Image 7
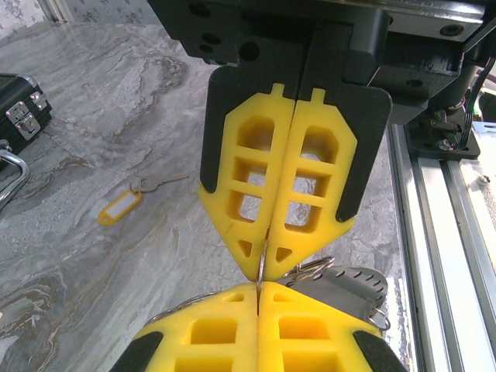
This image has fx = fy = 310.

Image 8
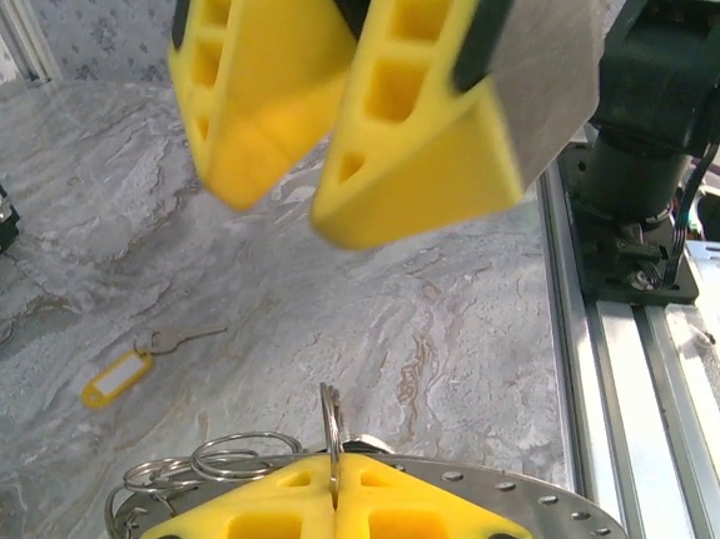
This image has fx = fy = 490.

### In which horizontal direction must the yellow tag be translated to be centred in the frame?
right

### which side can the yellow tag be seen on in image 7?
left

